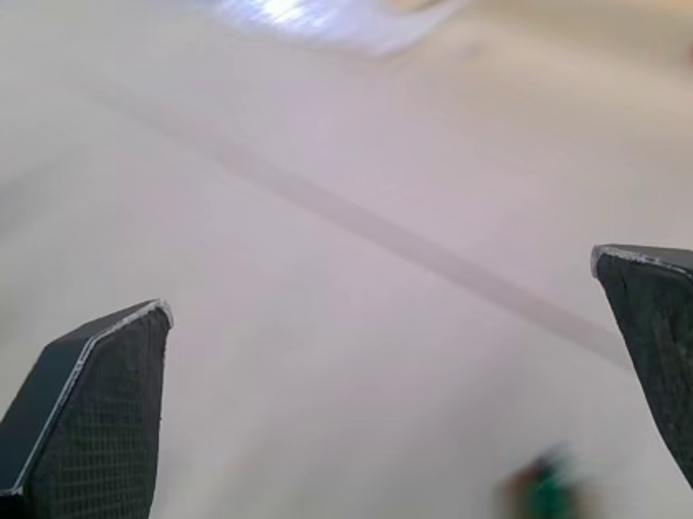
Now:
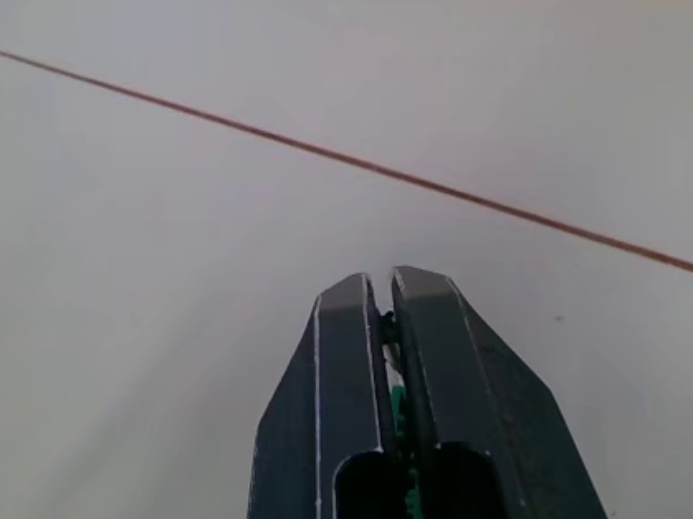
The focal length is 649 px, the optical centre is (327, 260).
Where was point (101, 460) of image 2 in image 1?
[359, 489]
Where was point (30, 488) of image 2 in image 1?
[318, 498]
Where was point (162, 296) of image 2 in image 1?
[390, 398]
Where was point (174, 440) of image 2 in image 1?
[402, 486]
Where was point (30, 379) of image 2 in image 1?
[311, 434]
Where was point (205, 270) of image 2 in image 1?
[416, 386]
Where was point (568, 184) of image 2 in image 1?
hidden
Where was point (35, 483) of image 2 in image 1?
[320, 495]
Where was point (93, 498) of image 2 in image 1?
[356, 510]
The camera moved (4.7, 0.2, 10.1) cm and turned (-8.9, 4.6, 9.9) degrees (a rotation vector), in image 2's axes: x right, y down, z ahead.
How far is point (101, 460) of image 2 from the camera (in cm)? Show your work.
Match in image 1: (359, 489)
Lens distortion: small
Corrected for the turn = (359, 489) rotated by (8.9, -4.6, -9.9) degrees = (336, 377)
Shift in x = 336 - 101 = 235 px
Pixels from centre = 336 - 327 = 9 px
Depth = (focal length · move right - pixels from centre · move ahead) / shift = (649 · 4.7 - 9 · 10.1) / 235 = (3050.3 - 90.9) / 235 = 2959.4 / 235 = 12.6 cm
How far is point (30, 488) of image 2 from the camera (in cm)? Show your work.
Match in image 1: (318, 498)
Lens distortion: small
Corrected for the turn = (318, 498) rotated by (8.9, -4.6, -9.9) degrees = (298, 392)
Shift in x = 298 - 30 = 268 px
Pixels from centre = 298 - 327 = -29 px
Depth = (focal length · move right - pixels from centre · move ahead) / shift = (649 · 4.7 - (-29) · 10.1) / 268 = (3050.3 - (-292.9)) / 268 = 3343.2 / 268 = 12.5 cm
